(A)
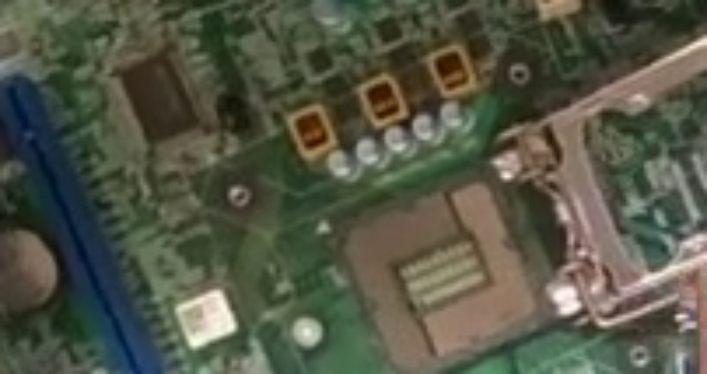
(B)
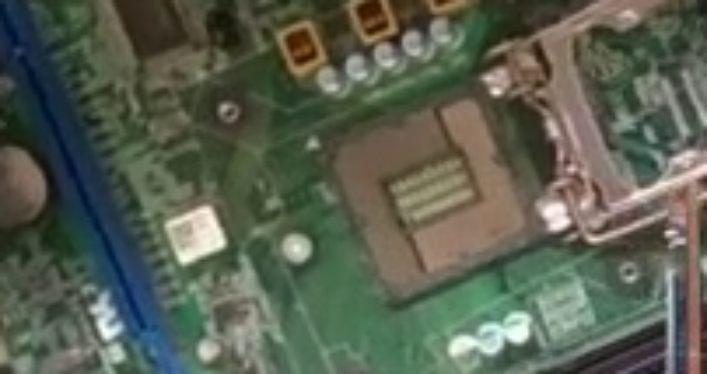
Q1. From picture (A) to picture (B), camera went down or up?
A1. down

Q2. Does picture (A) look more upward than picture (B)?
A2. yes

